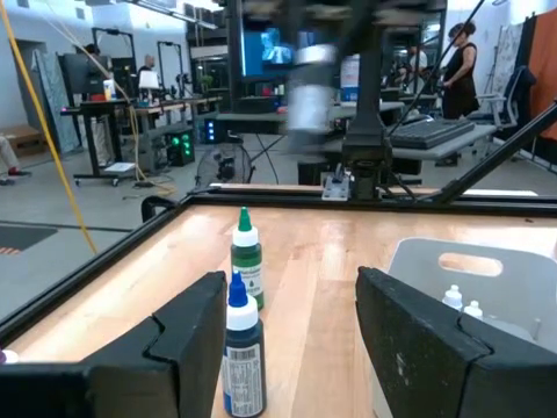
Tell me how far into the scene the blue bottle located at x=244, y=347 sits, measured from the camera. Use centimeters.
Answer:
Around 27.3 centimeters
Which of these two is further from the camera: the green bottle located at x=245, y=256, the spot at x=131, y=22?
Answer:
The spot at x=131, y=22
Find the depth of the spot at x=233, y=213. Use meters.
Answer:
Around 0.769 meters
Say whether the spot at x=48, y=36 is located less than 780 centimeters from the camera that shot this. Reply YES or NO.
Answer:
YES
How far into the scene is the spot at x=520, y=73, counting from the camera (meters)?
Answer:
Around 3.902 meters
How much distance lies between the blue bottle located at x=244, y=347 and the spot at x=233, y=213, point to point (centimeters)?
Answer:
Around 50.9 centimeters
